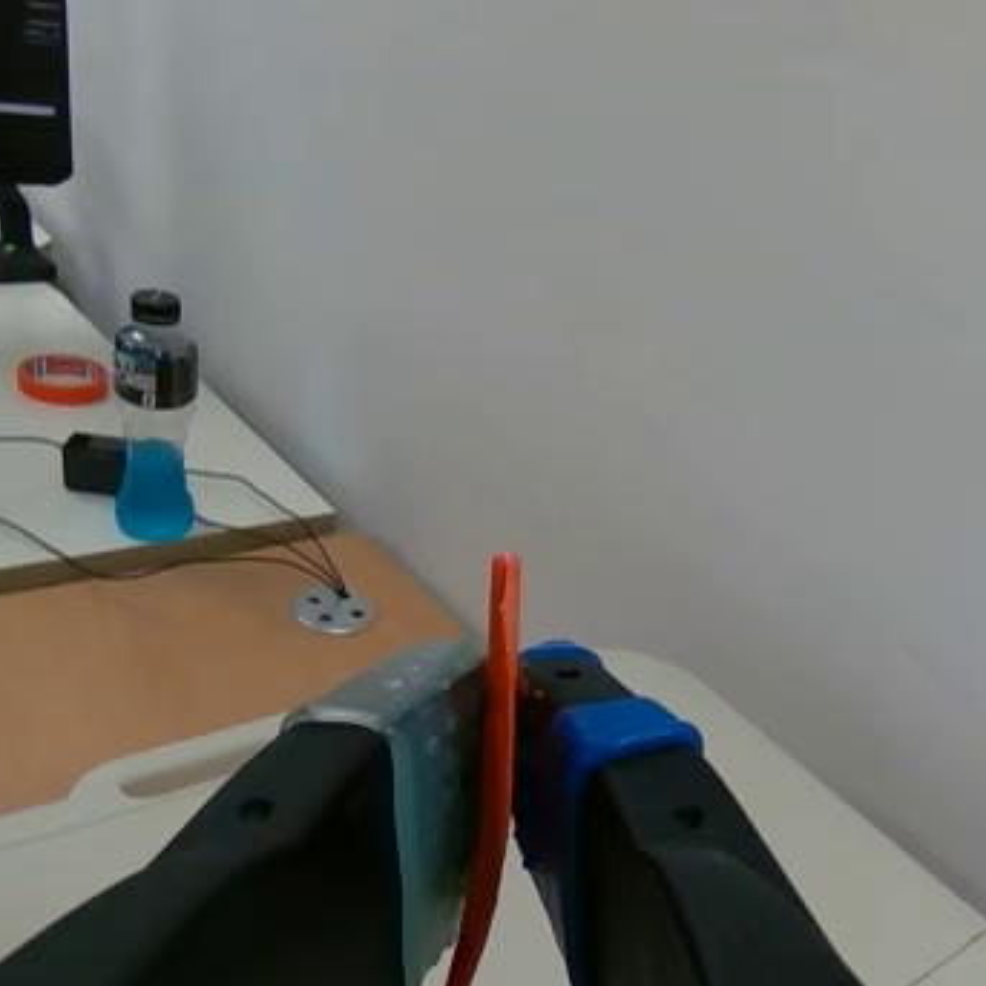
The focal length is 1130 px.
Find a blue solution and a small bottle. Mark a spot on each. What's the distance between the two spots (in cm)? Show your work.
Blue solution: at (153, 493), depth ~ 102.5 cm
Small bottle: at (153, 352), depth ~ 93.5 cm
Offset across the image ~ 11.1 cm
Depth offset = 102.5 - 93.5 = 9.0 cm
Total distance = sqrt(offset across the image**2 + depth offset**2) = sqrt(11.1**2 + 9.0**2) = 14.3 cm
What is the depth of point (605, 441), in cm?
86.1
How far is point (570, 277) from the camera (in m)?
0.847
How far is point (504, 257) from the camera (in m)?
0.894
